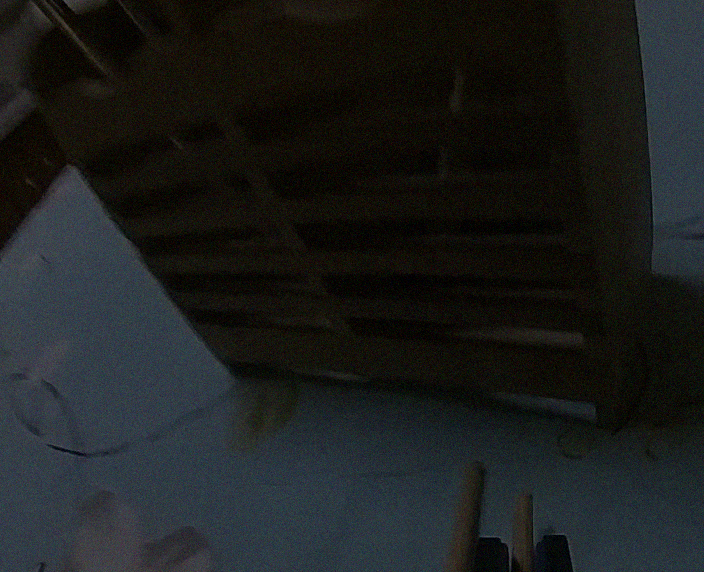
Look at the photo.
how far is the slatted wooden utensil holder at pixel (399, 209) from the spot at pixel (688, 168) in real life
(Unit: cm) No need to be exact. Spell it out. fourteen centimetres
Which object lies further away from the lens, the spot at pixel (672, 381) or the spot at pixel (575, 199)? the spot at pixel (672, 381)
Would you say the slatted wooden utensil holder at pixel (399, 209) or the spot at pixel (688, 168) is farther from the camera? the spot at pixel (688, 168)
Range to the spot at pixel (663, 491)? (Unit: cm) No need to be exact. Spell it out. twelve centimetres
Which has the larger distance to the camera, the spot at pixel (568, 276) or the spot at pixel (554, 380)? the spot at pixel (554, 380)
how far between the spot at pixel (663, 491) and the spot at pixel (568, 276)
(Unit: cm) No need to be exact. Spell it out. five centimetres
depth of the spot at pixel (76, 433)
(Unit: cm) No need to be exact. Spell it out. twenty-four centimetres
